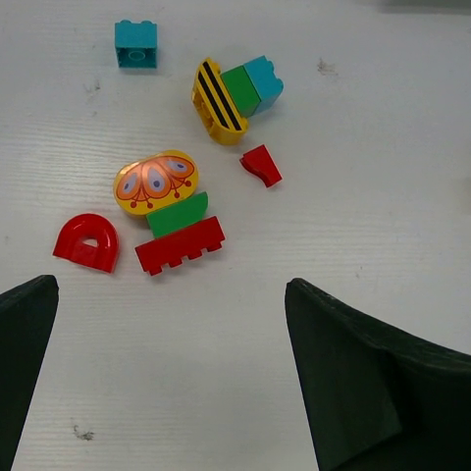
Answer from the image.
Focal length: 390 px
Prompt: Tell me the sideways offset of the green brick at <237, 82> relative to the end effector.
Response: 4.6 centimeters right

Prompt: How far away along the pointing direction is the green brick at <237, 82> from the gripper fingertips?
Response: 19.2 centimeters

